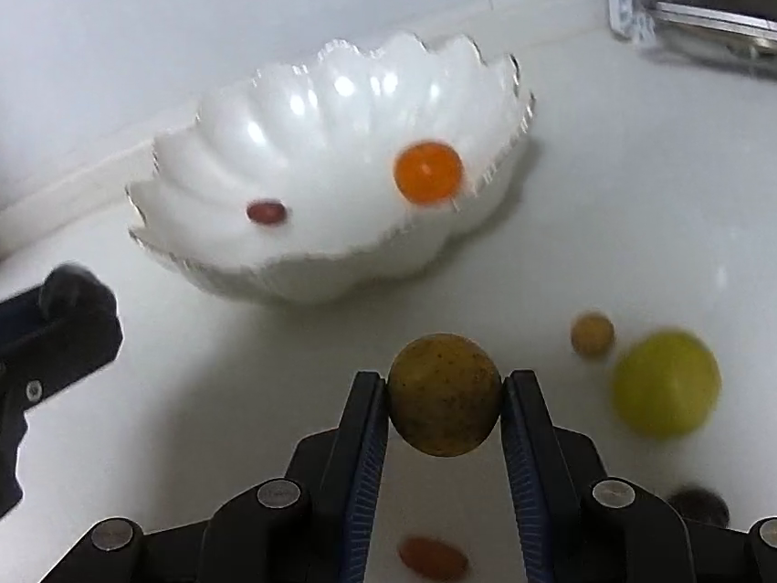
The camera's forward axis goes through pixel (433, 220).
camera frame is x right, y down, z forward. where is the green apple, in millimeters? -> 88, 59, 207
